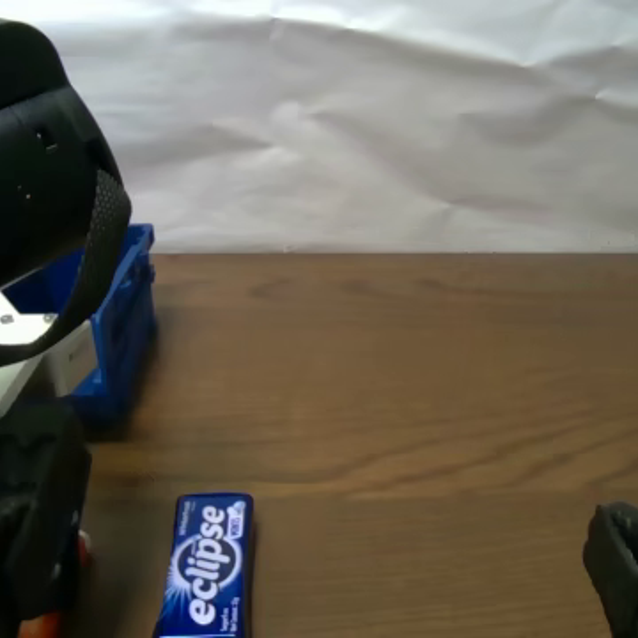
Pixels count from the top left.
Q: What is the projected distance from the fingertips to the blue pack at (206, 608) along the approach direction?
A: Looks like 8.2 cm.
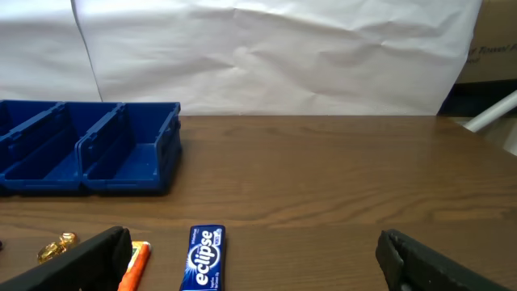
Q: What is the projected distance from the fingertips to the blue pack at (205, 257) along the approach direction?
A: Looks like 10.3 cm.
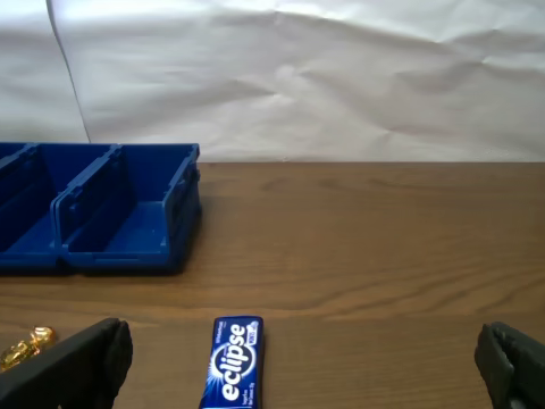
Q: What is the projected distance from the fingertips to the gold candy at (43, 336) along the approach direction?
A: Looks like 12.7 cm.
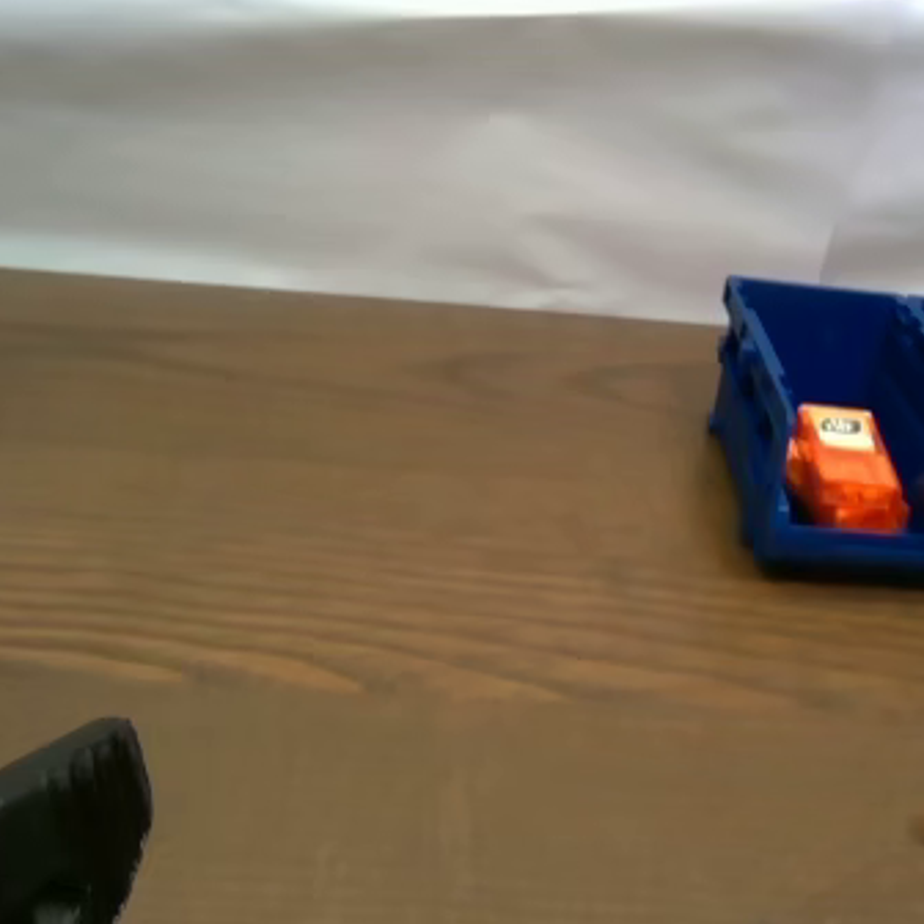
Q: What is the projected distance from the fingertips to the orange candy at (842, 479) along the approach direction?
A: Looks like 27.9 cm.
